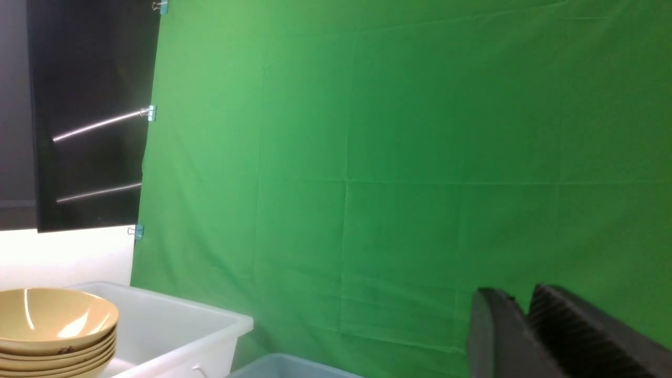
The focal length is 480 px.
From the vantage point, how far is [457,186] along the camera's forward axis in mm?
678

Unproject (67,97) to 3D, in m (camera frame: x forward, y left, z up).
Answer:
(0.990, 0.575, 0.208)

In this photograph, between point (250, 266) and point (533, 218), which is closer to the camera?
point (533, 218)

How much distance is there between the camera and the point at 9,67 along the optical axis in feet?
3.029

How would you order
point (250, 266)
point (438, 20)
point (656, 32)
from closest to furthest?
point (656, 32) → point (438, 20) → point (250, 266)

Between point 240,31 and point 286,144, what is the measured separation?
23.2cm

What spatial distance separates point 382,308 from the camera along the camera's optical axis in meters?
0.730

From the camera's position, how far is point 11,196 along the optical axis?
95.4 centimetres

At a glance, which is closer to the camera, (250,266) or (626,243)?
(626,243)

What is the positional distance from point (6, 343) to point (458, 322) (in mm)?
622

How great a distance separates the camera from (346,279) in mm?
758

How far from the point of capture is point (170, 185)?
92.7 cm

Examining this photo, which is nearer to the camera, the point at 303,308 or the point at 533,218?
the point at 533,218

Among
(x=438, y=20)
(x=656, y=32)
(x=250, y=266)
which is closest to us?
(x=656, y=32)

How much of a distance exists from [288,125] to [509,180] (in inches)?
14.65

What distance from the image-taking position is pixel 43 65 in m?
0.985

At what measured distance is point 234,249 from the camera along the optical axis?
85.8cm

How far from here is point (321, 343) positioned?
0.777 meters

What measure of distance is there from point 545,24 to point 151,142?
73.4cm

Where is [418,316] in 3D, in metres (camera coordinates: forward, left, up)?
(0.705, -0.107, -0.176)

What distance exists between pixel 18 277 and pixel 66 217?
0.151 m

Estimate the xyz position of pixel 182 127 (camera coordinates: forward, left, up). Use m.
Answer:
(0.916, 0.313, 0.135)

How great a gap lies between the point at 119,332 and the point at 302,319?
1.324 feet
